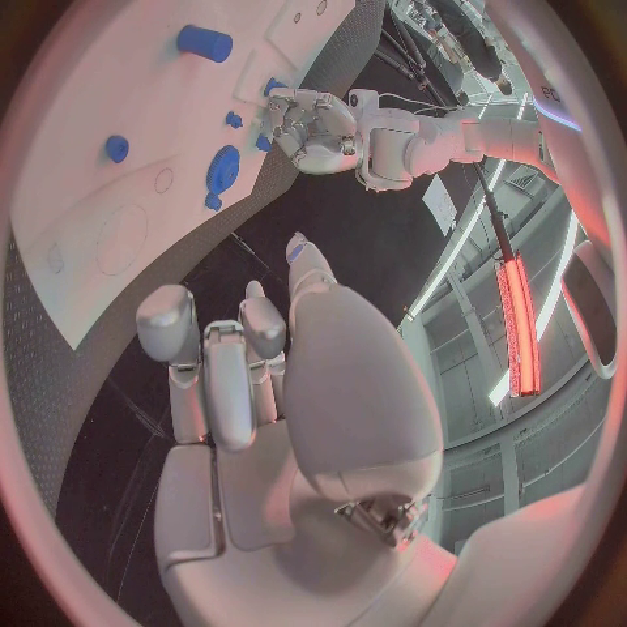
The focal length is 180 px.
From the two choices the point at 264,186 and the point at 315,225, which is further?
the point at 315,225

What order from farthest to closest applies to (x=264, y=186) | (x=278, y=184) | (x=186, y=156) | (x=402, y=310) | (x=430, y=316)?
(x=430, y=316)
(x=402, y=310)
(x=278, y=184)
(x=264, y=186)
(x=186, y=156)

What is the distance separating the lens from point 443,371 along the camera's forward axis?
2.306 m

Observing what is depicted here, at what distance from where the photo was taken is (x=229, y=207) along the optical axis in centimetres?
31.7

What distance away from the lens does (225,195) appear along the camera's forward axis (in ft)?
0.879

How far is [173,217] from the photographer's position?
169mm

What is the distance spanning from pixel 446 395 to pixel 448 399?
2.73 inches

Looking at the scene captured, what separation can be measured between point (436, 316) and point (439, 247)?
6.924ft

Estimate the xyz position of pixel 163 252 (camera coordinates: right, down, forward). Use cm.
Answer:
(-19.9, -6.7, 19.0)

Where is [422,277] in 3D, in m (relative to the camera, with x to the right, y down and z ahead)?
(0.833, -0.208, 1.112)

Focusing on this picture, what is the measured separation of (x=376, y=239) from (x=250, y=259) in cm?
78.0

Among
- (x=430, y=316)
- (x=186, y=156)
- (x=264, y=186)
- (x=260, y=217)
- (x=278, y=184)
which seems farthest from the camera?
(x=430, y=316)

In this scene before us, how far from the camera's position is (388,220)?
3.268 feet

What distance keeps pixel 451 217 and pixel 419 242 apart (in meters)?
0.335

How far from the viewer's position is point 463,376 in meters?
1.989

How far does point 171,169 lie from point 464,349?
3.255m

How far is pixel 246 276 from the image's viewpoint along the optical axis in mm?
896

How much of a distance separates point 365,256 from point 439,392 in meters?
2.317

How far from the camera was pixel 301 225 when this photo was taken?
0.995m

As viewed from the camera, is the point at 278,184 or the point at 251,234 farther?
the point at 251,234

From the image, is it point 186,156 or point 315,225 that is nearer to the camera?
point 186,156

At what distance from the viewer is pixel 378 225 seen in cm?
101.0

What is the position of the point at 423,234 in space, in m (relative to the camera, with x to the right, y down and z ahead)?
(0.800, -0.435, 1.015)
